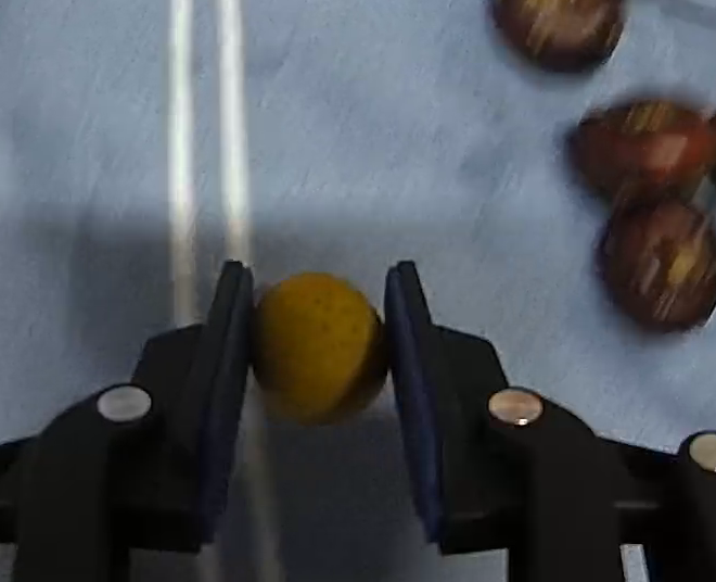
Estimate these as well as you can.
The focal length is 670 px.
Is it the surface at (1, 55) or the surface at (97, 419) that's farther from the camera? -> surface at (1, 55)
how about the surface at (485, 282), is it farther than 7 cm from the camera
Write 1 for yes and 0 for no. -> 1
I'm trying to tell which is farther from the camera, the surface at (409, 543) or the surface at (485, 0). -> surface at (485, 0)
